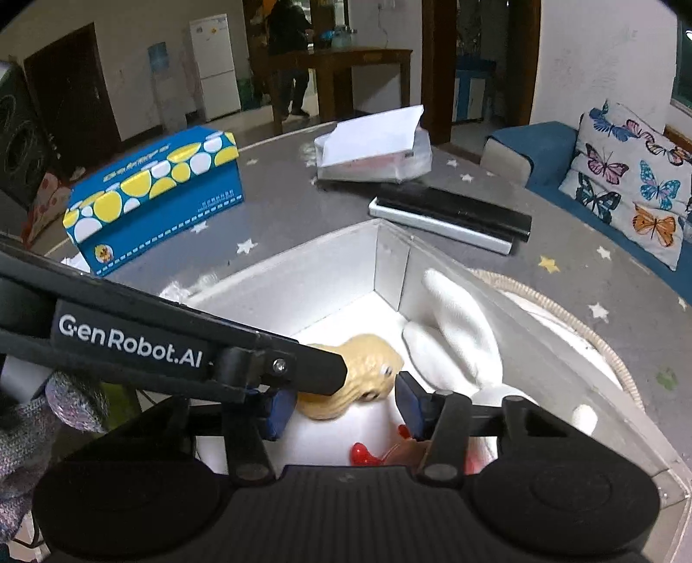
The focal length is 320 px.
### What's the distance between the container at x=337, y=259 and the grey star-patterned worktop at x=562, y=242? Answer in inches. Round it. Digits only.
11

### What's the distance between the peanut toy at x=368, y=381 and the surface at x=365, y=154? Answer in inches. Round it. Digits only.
10

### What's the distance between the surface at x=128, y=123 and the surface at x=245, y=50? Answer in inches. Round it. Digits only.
71

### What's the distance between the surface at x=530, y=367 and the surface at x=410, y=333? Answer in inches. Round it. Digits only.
3

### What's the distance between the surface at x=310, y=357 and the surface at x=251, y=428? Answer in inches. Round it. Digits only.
2

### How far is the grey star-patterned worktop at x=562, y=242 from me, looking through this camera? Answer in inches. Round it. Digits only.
12

